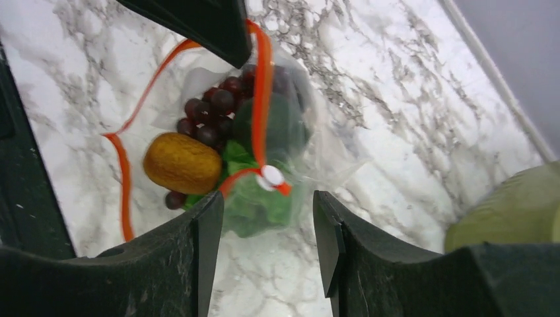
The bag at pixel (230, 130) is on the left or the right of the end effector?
From what I can see, left.

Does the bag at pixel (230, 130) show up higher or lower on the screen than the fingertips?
The bag at pixel (230, 130) is higher in the camera image.

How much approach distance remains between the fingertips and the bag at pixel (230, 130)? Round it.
11 centimeters along the approach axis.

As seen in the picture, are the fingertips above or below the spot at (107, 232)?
The fingertips appear above the spot at (107, 232) in the picture.

